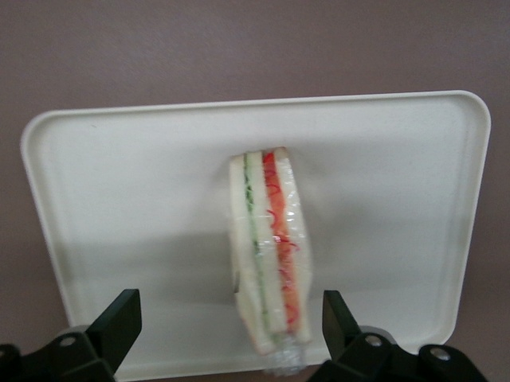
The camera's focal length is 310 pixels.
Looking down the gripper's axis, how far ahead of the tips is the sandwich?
4.0 cm
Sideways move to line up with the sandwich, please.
right 2.0 cm
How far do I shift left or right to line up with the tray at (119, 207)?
left 10.5 cm
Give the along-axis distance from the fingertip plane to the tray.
10.7 cm
